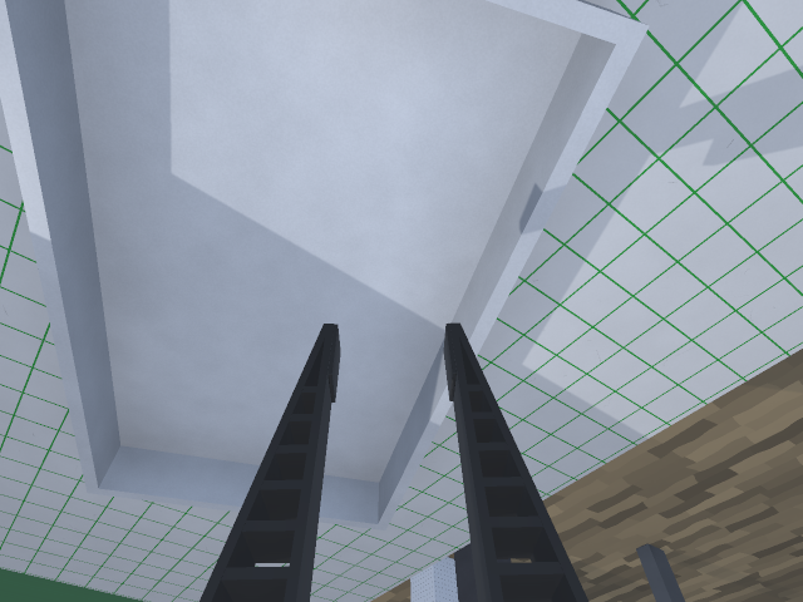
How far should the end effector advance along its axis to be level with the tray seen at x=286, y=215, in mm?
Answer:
Looks like 67 mm.
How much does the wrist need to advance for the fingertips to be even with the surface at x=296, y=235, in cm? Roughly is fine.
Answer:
Something like 7 cm.
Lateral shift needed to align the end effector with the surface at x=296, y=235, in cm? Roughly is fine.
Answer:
Best guess: 4 cm left.
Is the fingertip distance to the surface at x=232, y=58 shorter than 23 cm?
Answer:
yes
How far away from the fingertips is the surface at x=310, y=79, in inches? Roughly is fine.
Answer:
I'd put it at 4 in.
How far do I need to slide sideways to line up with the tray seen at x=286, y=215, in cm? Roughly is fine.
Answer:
My estimate is 4 cm left.
